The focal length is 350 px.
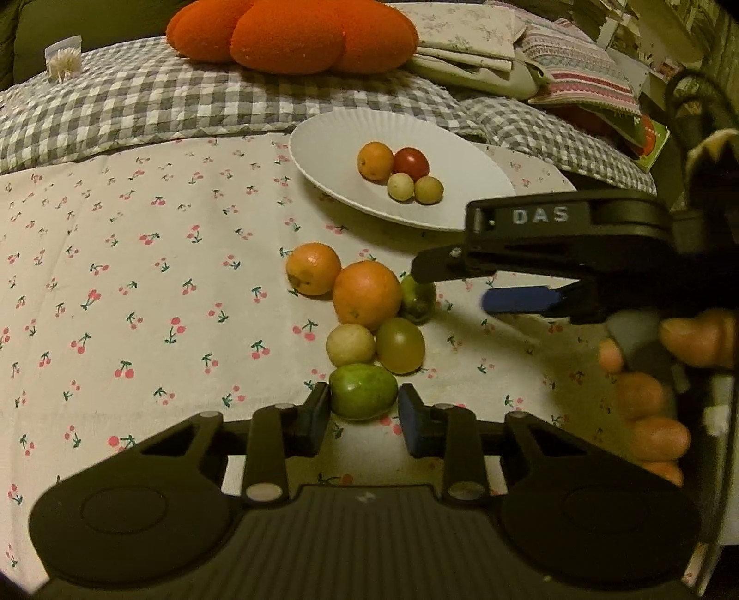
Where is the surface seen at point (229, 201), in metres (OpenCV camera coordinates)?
(-0.112, -0.091, 0.260)

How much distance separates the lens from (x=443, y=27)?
1.585 feet

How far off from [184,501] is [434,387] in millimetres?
165

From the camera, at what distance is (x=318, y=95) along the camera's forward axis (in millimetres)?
348

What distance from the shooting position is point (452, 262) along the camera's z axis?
15.7 cm

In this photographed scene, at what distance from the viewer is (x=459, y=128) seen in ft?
1.28

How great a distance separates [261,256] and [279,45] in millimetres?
249

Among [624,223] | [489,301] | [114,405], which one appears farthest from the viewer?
[489,301]

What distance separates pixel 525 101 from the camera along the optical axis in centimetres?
53.1

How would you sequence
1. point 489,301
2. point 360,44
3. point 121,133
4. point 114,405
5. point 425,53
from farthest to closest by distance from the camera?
point 425,53, point 360,44, point 121,133, point 489,301, point 114,405

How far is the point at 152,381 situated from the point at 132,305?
0.06 m

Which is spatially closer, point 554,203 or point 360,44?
point 554,203

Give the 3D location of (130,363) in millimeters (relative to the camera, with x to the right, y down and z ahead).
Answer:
(-138, 31, 166)

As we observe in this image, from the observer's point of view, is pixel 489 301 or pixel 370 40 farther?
pixel 370 40

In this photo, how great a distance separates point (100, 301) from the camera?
18.3cm

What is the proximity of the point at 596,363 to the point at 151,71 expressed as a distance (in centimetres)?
57.2

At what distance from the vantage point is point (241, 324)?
197mm

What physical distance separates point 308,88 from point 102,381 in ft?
1.22

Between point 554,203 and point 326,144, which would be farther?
point 326,144

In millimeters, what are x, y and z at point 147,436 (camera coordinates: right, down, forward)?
(-114, 66, 146)

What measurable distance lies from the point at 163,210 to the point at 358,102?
10.26 inches

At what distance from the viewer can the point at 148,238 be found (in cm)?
22.3

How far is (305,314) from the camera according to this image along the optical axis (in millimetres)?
212
